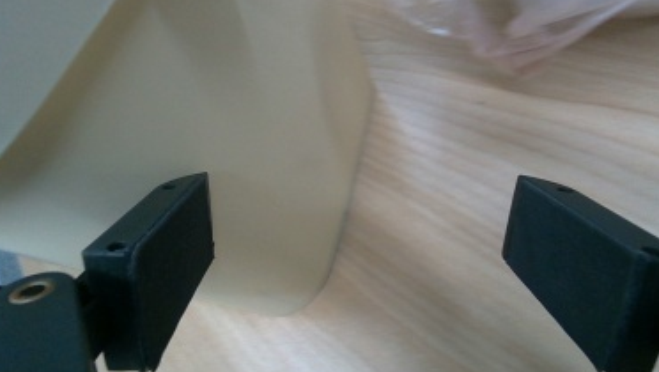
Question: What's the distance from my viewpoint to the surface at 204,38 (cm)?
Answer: 10.1 cm

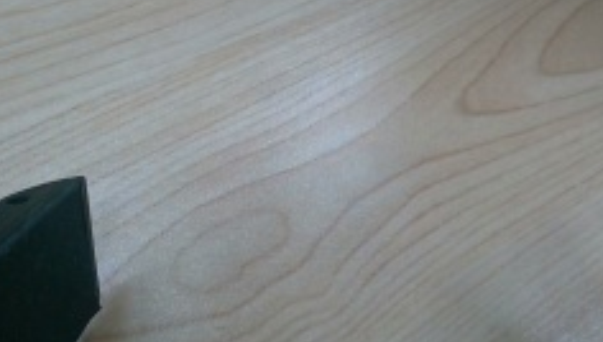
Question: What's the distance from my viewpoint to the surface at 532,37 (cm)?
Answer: 15.3 cm

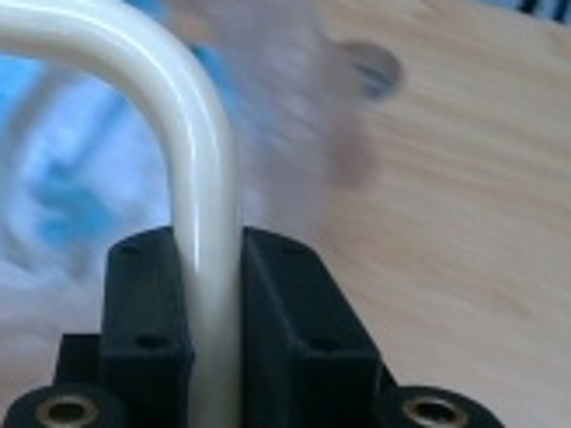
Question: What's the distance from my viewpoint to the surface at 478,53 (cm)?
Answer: 44.7 cm

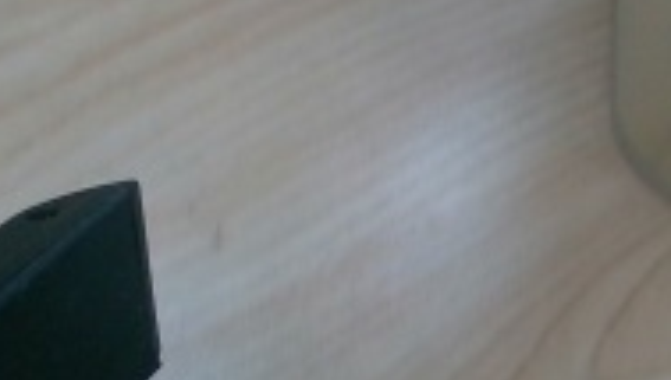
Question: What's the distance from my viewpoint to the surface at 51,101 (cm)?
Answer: 17.2 cm

